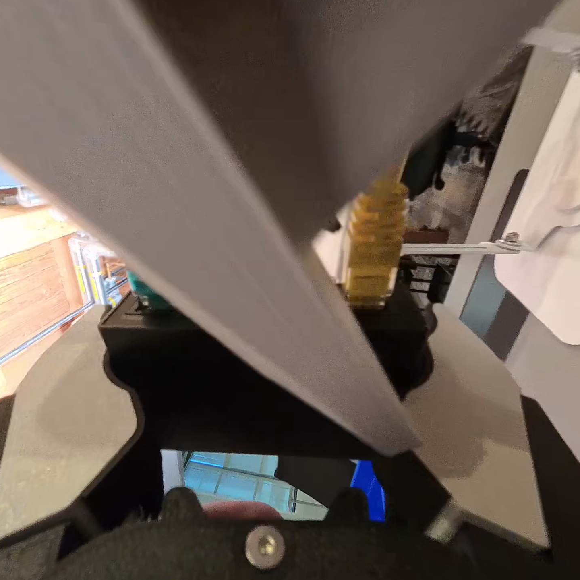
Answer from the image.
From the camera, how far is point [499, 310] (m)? Point [499, 310] sits about 0.355 meters away.
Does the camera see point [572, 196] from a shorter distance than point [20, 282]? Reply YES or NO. YES.
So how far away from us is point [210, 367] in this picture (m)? The camera is 0.086 meters from point [210, 367].
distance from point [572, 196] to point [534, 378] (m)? About 0.144 meters, straight-line.
